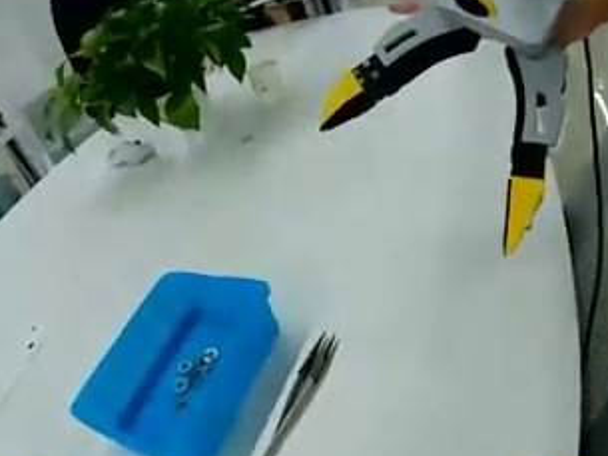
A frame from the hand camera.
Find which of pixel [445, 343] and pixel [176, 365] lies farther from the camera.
Pixel [176, 365]
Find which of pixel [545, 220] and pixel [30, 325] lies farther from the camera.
Pixel [30, 325]
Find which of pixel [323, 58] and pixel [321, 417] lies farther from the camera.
Pixel [323, 58]
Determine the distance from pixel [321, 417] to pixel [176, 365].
15.2 cm
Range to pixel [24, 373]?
40.6 cm
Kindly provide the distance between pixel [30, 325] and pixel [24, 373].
9.4 cm
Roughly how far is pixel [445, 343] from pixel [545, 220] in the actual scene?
18.7 cm
